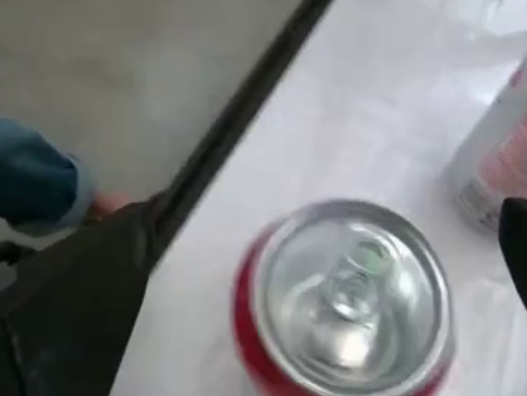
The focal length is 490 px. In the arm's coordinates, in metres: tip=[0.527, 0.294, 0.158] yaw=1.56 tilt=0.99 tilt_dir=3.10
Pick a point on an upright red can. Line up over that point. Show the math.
Upright red can: pixel (349, 306)
Going straight down, the gripper lands at: (316, 274)
Gap right in the image: about 0.008 m
Gap up in the image: about -0.009 m
Image right, in the arm's axes = (cos(yaw), sin(yaw)) = (cos(1.56), sin(1.56)) = (0.011, 1.000)
Image up, in the arm's axes = (-sin(yaw), cos(yaw)) = (-1.000, 0.011)
Move = gap right * image right + gap up * image up = 0.008 * (0.011, 1.000) + (-0.009) * (-1.000, 0.011) = (0.009, 0.008) m
Target = tip + move = (0.527, 0.294) + (0.009, 0.008) = (0.536, 0.302) m
Length of the move = sqrt(0.009^2 + 0.008^2) = 0.012 m
Lined up before the move (within 0.02 m)? 0.012 < 0.02, so yes
